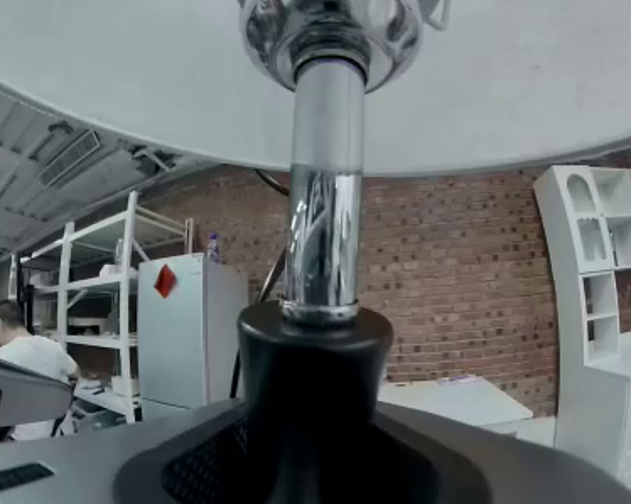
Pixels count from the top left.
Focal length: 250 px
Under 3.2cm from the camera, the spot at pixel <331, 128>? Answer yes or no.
No
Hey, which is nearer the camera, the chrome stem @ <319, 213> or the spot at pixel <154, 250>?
The chrome stem @ <319, 213>
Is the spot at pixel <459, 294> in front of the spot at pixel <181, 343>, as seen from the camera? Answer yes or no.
No
